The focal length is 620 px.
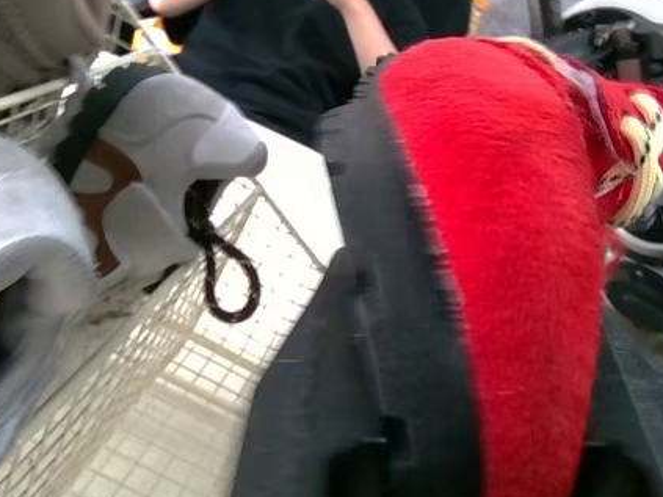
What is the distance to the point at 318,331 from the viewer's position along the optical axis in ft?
0.230

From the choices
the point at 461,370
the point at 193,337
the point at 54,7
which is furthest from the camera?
the point at 193,337

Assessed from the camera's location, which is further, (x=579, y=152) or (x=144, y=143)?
(x=144, y=143)

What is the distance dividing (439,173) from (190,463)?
316 millimetres

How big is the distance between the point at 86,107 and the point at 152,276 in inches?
2.65

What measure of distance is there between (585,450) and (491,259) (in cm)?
2.0

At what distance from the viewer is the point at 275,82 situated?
1.085 meters

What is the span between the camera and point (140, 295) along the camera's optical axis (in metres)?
0.247

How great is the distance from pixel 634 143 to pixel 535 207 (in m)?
0.037

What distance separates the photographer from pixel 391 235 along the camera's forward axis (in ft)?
0.208

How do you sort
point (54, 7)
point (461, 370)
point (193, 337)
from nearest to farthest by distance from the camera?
1. point (461, 370)
2. point (54, 7)
3. point (193, 337)

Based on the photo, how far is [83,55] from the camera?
0.226 m

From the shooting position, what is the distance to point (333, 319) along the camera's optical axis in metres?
0.070

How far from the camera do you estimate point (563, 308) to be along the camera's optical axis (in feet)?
0.193

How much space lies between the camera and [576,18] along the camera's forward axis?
0.240 m

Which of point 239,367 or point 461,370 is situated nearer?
point 461,370

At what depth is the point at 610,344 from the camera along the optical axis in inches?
2.61

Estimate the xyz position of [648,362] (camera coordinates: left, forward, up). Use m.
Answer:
(-0.035, 0.066, -0.012)

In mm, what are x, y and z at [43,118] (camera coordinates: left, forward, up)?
(105, 233, 48)

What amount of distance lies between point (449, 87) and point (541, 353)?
30 mm

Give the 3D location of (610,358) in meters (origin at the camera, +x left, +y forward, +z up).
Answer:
(-0.030, 0.065, -0.012)

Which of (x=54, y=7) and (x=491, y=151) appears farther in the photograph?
(x=54, y=7)

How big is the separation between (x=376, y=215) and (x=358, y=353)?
0.047 feet
